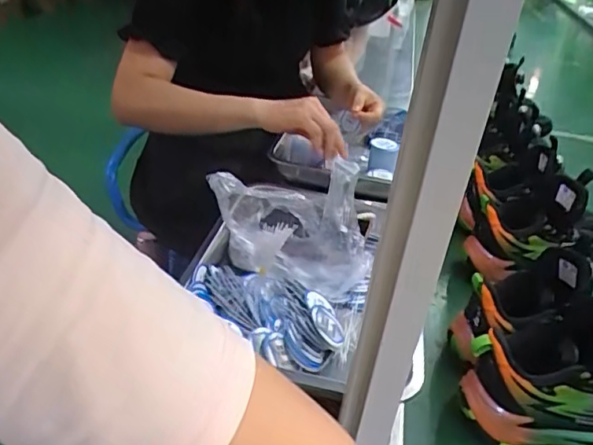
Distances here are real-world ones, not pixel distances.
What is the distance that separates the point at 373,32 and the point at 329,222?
1.643m

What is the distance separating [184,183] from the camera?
112.6 cm

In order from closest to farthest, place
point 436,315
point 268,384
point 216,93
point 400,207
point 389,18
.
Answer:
point 268,384 → point 400,207 → point 436,315 → point 216,93 → point 389,18

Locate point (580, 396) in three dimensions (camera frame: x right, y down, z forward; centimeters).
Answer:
(26.4, 16.2, 51.3)

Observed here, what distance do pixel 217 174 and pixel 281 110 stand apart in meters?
0.270

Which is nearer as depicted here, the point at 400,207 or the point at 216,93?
the point at 400,207

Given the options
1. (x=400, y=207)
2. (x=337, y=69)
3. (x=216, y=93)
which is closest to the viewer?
(x=400, y=207)

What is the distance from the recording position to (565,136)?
1.249m

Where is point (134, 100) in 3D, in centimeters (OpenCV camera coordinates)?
(-26.6, -20.1, 91.0)

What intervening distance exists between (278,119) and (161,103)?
199 millimetres

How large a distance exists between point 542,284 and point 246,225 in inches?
13.96

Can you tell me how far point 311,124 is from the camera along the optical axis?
32.68 inches

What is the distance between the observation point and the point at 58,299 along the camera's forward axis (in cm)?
18.9

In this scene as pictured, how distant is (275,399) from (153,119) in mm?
754

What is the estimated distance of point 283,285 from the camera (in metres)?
0.609

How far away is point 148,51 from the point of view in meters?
0.858

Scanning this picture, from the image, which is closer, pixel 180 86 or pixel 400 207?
pixel 400 207

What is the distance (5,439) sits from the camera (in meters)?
0.199

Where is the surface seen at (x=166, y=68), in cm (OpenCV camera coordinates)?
(-20.4, -24.2, 86.7)

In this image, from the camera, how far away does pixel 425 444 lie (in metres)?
0.558

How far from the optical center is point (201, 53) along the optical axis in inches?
34.20

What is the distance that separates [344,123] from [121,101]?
1.258 feet

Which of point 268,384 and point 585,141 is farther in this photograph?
point 585,141
